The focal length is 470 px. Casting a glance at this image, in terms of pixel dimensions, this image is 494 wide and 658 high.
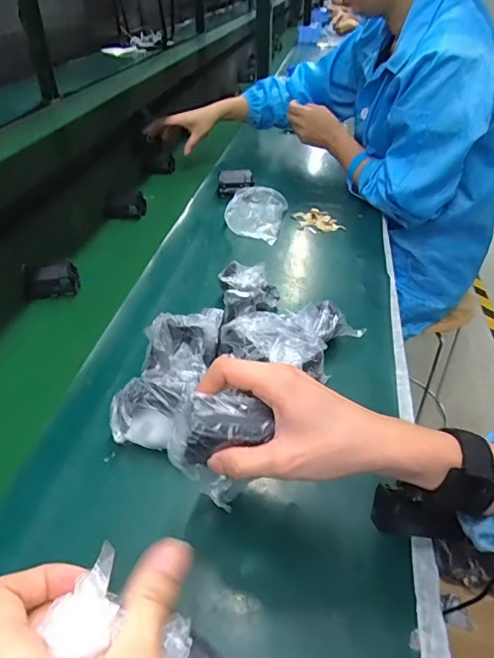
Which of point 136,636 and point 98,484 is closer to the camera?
point 136,636

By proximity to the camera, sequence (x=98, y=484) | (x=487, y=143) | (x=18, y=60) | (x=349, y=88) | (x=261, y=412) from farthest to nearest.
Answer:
(x=18, y=60)
(x=349, y=88)
(x=487, y=143)
(x=98, y=484)
(x=261, y=412)

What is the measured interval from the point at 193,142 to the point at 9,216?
784 millimetres

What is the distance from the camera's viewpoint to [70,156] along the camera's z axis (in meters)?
1.467

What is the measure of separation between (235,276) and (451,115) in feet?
1.432

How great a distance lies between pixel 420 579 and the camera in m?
0.360

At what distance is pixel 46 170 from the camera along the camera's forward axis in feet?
4.837

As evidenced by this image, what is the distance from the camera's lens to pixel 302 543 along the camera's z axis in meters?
0.384

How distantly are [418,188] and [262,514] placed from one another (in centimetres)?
61.5

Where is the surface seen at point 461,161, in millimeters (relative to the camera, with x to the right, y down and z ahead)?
(350, -274, 769)

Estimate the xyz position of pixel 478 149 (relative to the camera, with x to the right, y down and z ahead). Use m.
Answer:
(0.392, -0.305, 0.798)

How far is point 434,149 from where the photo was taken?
2.511 ft

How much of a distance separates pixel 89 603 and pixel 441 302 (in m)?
0.945

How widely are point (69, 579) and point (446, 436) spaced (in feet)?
0.826

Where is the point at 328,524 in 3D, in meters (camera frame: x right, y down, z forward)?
(0.068, 0.164, 0.395)

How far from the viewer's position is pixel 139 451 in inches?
17.32

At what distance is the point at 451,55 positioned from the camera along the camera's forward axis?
691mm

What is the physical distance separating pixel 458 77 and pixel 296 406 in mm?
639

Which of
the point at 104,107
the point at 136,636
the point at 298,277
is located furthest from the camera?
the point at 104,107

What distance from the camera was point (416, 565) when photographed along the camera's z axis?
1.205ft

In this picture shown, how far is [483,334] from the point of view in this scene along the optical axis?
166.6cm

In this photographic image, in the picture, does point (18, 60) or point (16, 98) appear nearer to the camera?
point (16, 98)

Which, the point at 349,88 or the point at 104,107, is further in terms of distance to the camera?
the point at 104,107
